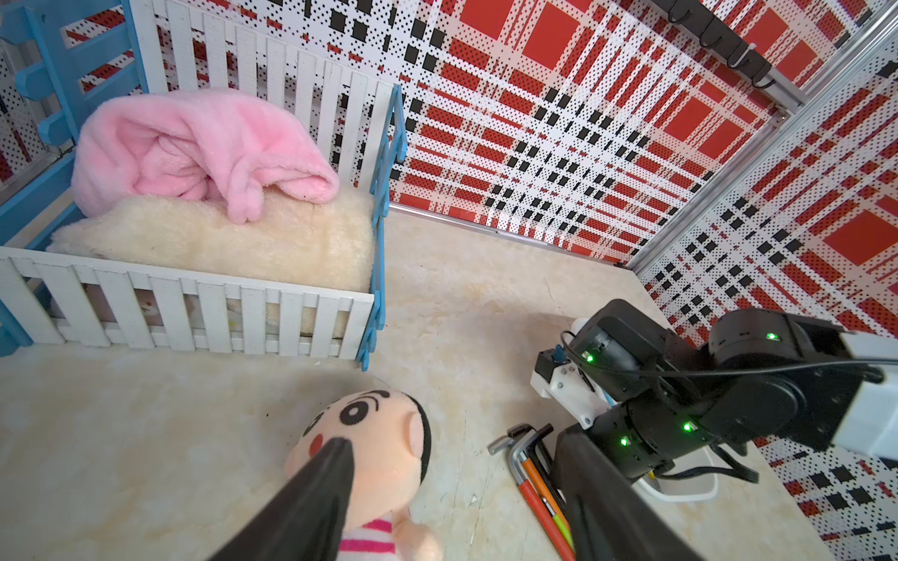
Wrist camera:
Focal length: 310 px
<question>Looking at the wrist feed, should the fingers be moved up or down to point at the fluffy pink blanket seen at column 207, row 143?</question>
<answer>Up</answer>
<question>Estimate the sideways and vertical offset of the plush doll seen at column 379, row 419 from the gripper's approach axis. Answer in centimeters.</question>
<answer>5.6 cm to the left / 10.8 cm down</answer>
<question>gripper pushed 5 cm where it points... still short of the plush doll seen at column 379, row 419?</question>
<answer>Yes</answer>
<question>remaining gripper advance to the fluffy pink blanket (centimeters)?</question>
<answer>Approx. 22.4 cm</answer>
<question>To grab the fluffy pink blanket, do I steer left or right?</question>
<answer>Left</answer>
